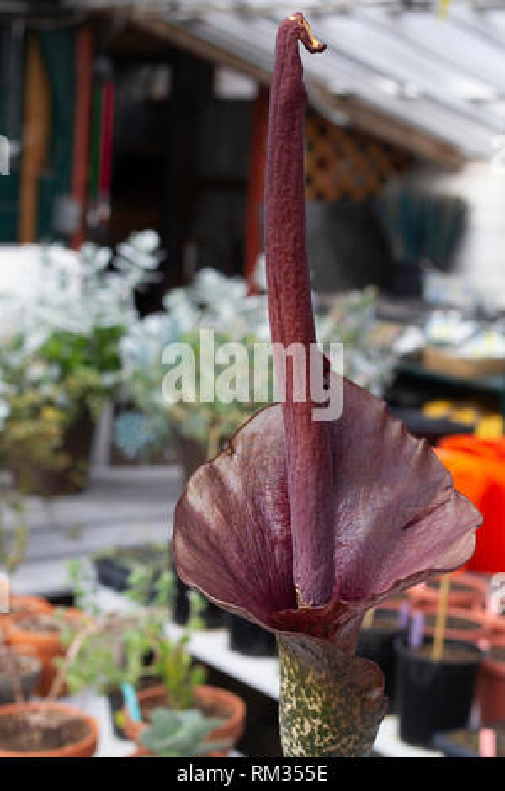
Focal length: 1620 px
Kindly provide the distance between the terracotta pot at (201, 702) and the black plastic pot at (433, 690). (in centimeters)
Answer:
Approximately 32.2 cm.
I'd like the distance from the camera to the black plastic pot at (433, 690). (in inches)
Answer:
The black plastic pot at (433, 690) sits about 77.6 in away.
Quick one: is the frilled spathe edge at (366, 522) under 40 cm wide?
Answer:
yes
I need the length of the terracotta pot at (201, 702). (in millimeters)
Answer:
It's about 156 mm long.
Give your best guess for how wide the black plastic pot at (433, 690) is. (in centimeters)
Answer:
About 13.4 cm.
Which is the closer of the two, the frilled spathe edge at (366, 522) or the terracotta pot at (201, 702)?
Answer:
The frilled spathe edge is nearer the lens.
